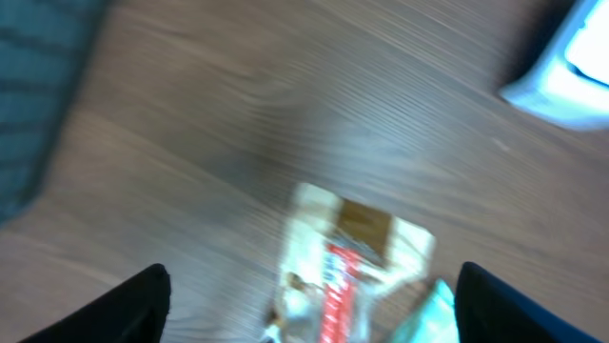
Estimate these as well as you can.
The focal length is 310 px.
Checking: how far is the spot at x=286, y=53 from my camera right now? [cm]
32.7 centimetres.
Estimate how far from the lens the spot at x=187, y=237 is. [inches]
13.8 inches.
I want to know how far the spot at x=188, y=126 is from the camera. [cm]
33.5 centimetres.
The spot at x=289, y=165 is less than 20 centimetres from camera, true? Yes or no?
No.
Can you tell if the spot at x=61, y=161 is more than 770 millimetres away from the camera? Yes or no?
No.
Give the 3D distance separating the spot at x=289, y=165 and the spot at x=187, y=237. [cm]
14.3 centimetres.
